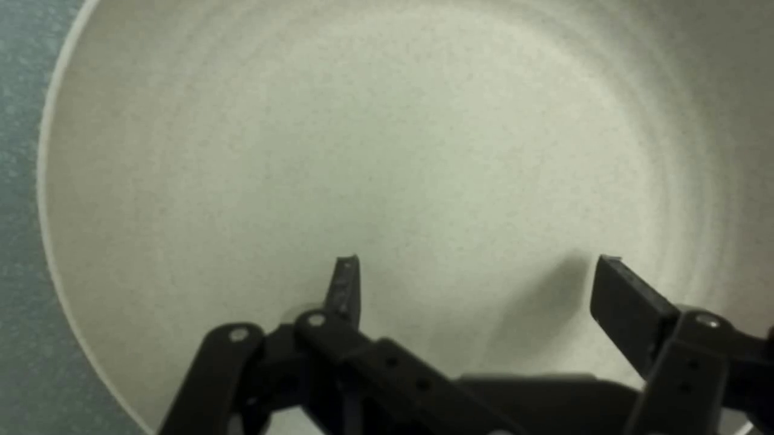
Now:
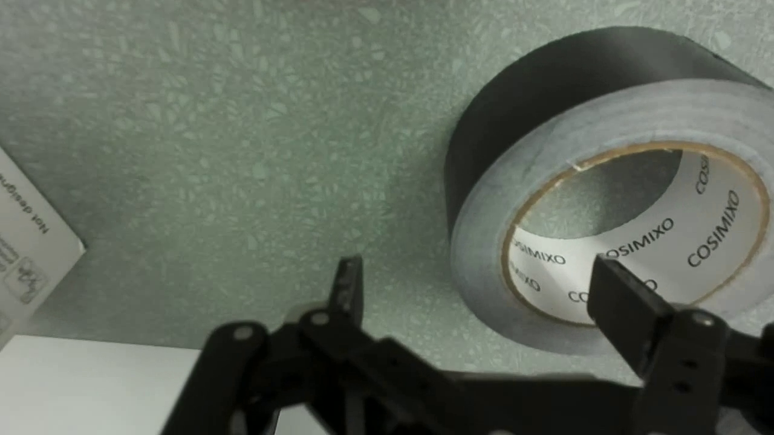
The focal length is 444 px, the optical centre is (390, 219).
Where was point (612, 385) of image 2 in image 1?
on the gripper
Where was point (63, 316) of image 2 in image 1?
out of view
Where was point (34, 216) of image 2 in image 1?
out of view
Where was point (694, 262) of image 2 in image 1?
out of view
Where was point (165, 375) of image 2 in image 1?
out of view
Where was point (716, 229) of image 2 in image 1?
out of view
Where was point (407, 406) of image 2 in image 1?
on the gripper
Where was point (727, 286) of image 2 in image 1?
out of view
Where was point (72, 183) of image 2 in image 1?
out of view
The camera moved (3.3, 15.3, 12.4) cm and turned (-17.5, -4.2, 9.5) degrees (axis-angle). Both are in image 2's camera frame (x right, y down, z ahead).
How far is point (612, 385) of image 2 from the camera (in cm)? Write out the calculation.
Match in image 1: it moves with the camera, so can't triangulate
Estimated depth ≈ 9.5 cm
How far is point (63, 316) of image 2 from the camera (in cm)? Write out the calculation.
Match in image 1: out of view, so can't triangulate
Estimated depth ≈ 26.3 cm
